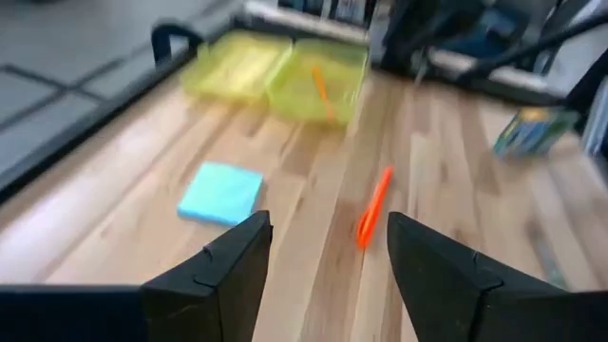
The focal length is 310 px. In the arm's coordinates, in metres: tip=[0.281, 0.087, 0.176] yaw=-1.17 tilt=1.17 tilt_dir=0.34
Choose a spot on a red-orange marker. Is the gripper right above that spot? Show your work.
Red-orange marker: at (368, 219)
Spot straight below the gripper: below the picture
Error right in the picture: about 0.087 m
Error up in the picture: about 0.156 m
Picture right, in the arm's axes = (cos(yaw), sin(yaw)) = (cos(-1.17), sin(-1.17)) = (0.390, -0.921)
Picture up, in the arm's axes = (-sin(yaw), cos(yaw)) = (0.921, 0.390)
Move = error right * picture right + error up * picture up = 0.087 * (0.390, -0.921) + 0.156 * (0.921, 0.390) = (0.178, -0.019) m
Goal = tip + move = (0.281, 0.087) + (0.178, -0.019) = (0.459, 0.068) m
Length of the move = sqrt(0.178^2 + (-0.019)^2) = 0.179 m
Lined up (within 0.02 m)? 0.179 >= 0.02, so no
